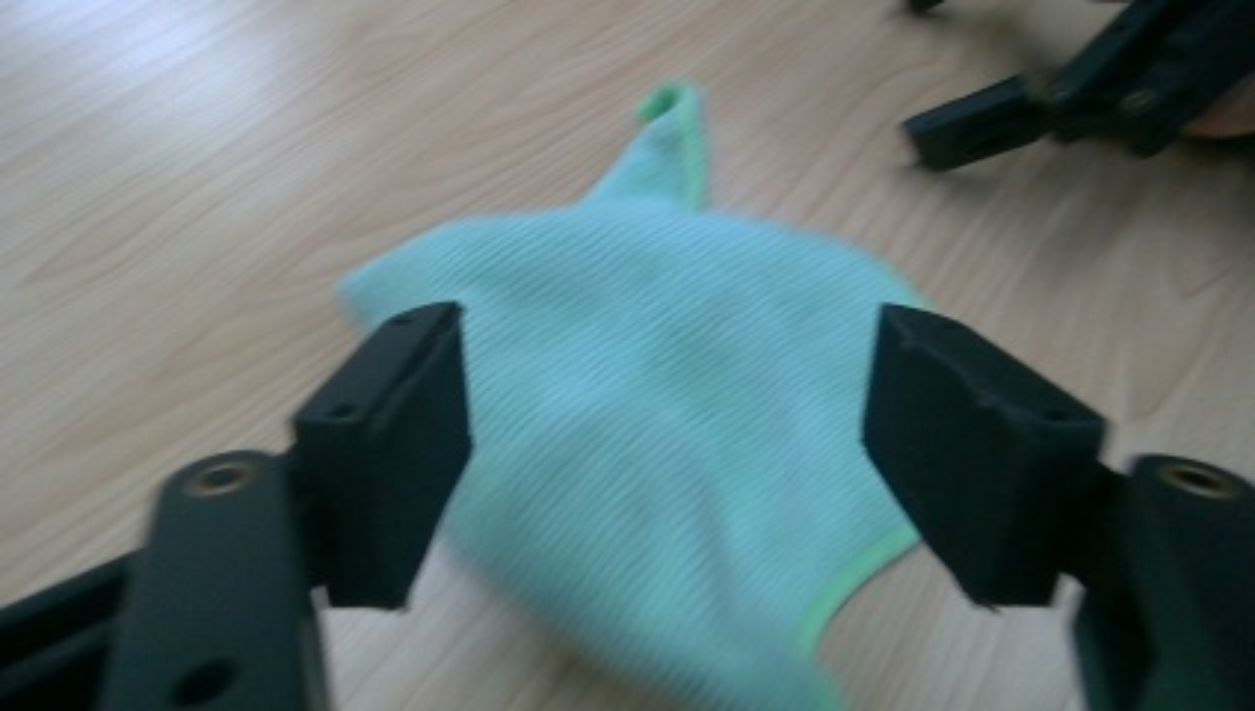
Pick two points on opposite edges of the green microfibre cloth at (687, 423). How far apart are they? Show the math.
Real span ≈ 15.4 cm
Endpoints: (467, 220), (859, 582)
Span in the image = √((859 − 467)² + (582 − 220)²) = 534 px
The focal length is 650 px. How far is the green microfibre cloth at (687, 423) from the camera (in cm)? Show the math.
Depth = focal length × real span / span in the image = 650 × 15.4 / 534 = 18.7 cm
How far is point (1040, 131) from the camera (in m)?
0.212
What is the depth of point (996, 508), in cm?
7.6
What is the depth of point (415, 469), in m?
0.083
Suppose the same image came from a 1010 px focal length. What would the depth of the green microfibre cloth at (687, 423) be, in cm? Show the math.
Depth = focal length × real span / span in the image = 1010 × 15.4 / 534 = 29.1 cm
